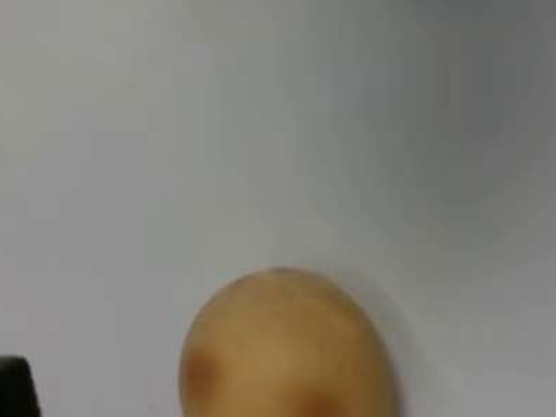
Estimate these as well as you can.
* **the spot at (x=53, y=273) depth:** 12.6 in
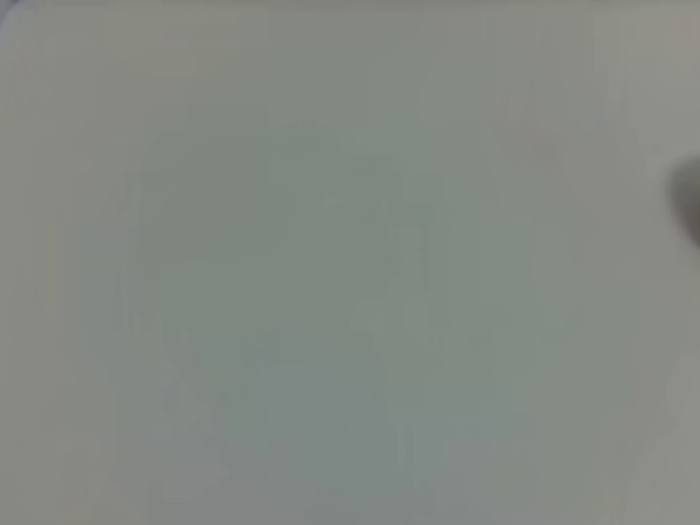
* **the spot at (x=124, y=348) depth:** 20.0 in
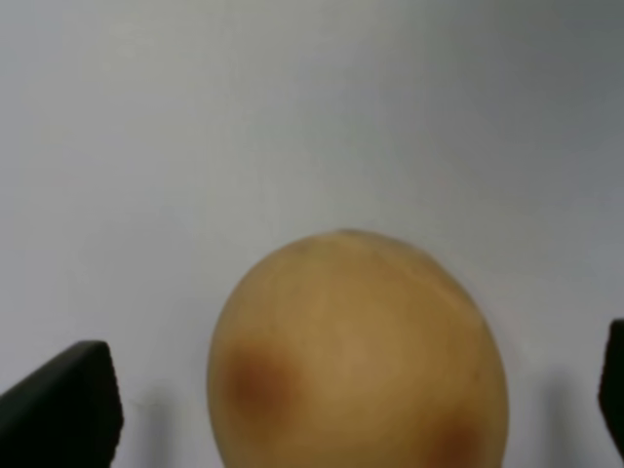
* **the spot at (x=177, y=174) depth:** 6.5 in
